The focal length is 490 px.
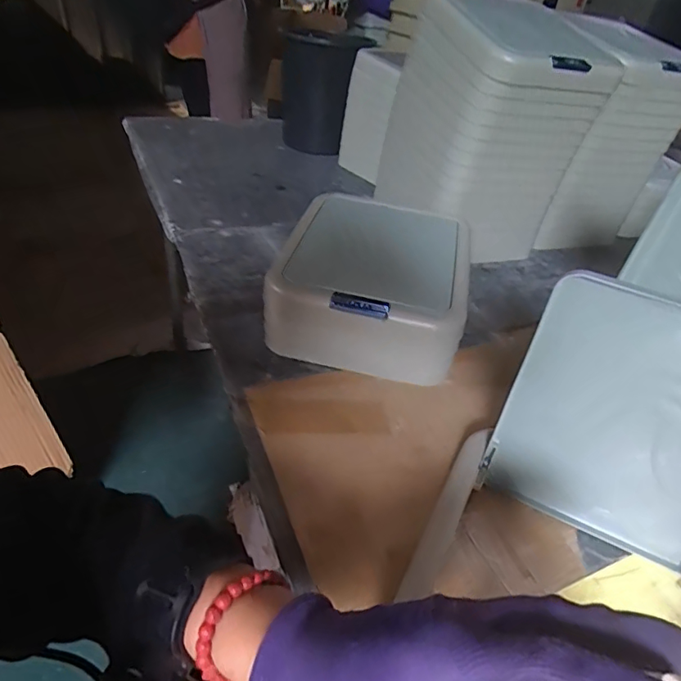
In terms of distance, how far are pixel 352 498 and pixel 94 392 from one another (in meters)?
1.217

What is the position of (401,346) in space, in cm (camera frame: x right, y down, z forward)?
(6.2, 0.6, 49.9)

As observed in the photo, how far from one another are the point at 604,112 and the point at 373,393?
542 millimetres

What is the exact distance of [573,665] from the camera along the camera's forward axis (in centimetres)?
17.8

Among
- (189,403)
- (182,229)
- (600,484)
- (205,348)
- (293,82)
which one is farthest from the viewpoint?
(205,348)

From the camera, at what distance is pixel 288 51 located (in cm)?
103.1

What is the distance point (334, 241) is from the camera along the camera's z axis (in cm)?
60.4

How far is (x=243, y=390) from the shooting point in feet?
1.608

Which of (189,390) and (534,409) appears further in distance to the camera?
(189,390)

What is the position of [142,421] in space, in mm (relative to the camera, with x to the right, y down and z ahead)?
(-563, 229, 1389)

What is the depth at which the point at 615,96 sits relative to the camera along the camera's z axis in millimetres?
686

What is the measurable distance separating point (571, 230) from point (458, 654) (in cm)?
79.8

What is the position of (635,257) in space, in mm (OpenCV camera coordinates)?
(311, -88, 517)

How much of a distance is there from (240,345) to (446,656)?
40.4 cm

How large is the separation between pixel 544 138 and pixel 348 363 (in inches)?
17.22

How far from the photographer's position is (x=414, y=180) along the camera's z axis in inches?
37.23

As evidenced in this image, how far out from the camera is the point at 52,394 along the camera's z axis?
1399 mm

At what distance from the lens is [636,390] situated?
0.327 meters

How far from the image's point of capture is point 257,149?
1130 mm

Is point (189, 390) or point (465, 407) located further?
point (189, 390)

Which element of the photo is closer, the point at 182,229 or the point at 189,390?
the point at 182,229

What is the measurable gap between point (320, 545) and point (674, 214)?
46.3 cm

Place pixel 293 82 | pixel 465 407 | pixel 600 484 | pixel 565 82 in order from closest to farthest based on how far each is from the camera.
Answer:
1. pixel 600 484
2. pixel 465 407
3. pixel 565 82
4. pixel 293 82
